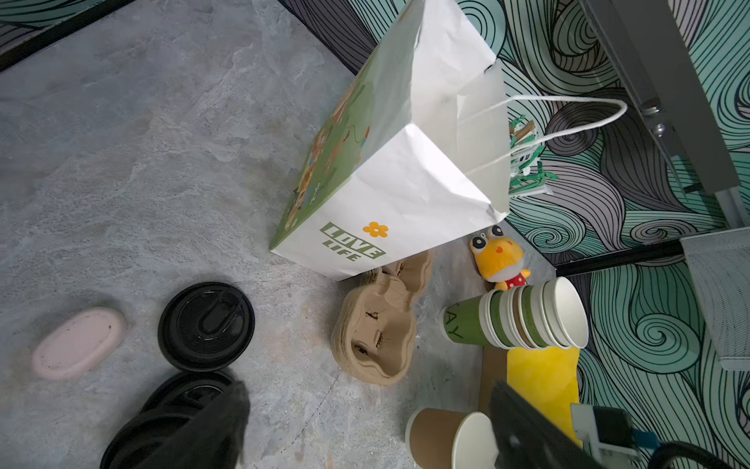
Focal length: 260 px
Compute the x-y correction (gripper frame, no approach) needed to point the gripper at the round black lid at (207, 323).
left: 163 mm, then down: 103 mm
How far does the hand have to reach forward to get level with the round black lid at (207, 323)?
roughly 146 mm
